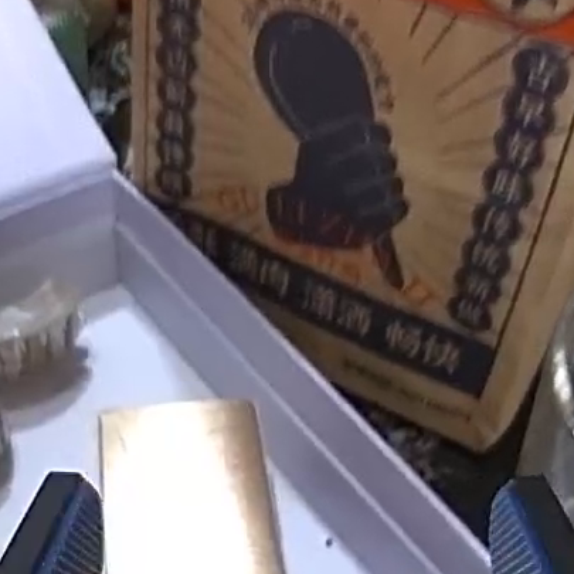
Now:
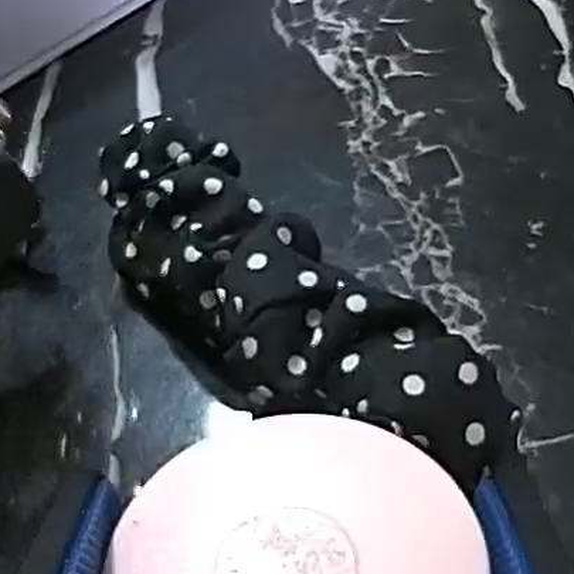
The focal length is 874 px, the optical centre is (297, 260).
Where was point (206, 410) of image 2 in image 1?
out of view
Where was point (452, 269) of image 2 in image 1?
out of view
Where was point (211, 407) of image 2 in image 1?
out of view
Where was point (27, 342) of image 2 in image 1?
out of view
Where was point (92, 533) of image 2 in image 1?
on the gripper
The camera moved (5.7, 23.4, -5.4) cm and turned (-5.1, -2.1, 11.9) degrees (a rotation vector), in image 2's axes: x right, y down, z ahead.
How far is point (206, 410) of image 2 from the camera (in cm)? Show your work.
Match in image 1: out of view, so can't triangulate
Depth ≈ 15.0 cm
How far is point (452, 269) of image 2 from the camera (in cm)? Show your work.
Match in image 1: out of view, so can't triangulate
Depth ≈ 16.3 cm
